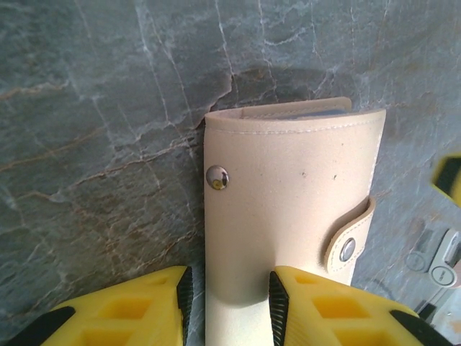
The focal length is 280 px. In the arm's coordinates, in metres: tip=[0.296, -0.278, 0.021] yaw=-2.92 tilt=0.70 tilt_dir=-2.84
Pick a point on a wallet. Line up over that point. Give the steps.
Wallet: pixel (288, 187)
Spot straight below the gripper: (230, 278)
Gap right in the image ≈ 0.013 m
Gap up in the image ≈ 0.034 m
Image right, in the arm's axes = (cos(yaw), sin(yaw)) = (cos(-2.92), sin(-2.92)) = (-0.976, -0.220)
Image up, in the arm's axes = (-sin(yaw), cos(yaw)) = (0.220, -0.976)
Move = gap right * image right + gap up * image up = 0.013 * (-0.976, -0.220) + 0.034 * (0.220, -0.976) = (-0.005, -0.036) m
New position = tip + move = (0.296, -0.278) + (-0.005, -0.036) = (0.291, -0.314) m
Length of the move = sqrt((-0.005)^2 + (-0.036)^2) = 0.036 m
Lined up before the move (within 0.02 m)? 0.036 >= 0.02, so no
